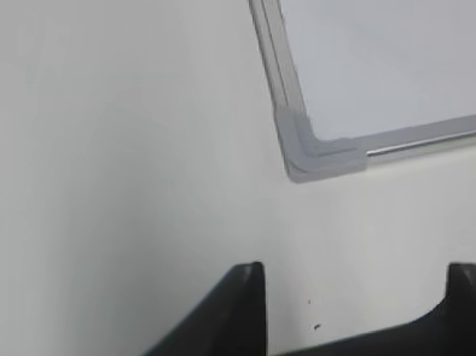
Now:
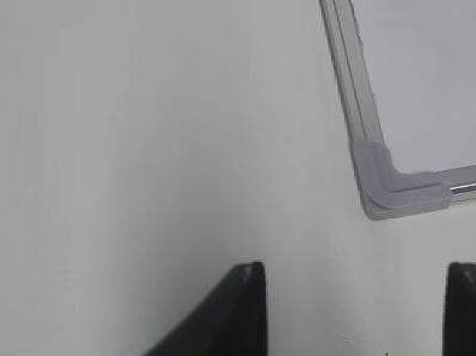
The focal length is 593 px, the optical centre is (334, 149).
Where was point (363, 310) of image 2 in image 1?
[287, 265]
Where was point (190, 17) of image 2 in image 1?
out of view
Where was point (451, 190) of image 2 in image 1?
[367, 154]
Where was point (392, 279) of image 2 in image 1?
[314, 236]
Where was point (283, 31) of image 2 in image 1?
[209, 9]
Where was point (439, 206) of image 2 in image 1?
[356, 169]
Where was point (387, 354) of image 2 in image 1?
[309, 302]
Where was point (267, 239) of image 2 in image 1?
[197, 204]
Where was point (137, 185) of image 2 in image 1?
[68, 156]
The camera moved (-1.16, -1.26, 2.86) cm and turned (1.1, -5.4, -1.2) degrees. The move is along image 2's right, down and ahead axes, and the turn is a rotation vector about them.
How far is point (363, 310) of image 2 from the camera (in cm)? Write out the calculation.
Same point in image 1: (287, 265)
Lens distortion: small
With the camera's turn undone = (287, 265) rotated by (-1.1, 5.4, 1.2) degrees = (340, 276)
Shift in y = 276 - 310 = -34 px
Pixels from centre = 276 - 149 = 127 px
Depth = (focal length * move down - pixels from centre * move ahead) / shift = (593 * (-1.26) - 127 * 2.86) / (-34) = (-747.18 - 363.22) / (-34) = -1110.4 / (-34) = 32.7 cm
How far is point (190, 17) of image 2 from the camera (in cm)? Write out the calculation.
Same point in image 1: out of view, so can't triangulate
Depth by eye ~ 40.9 cm
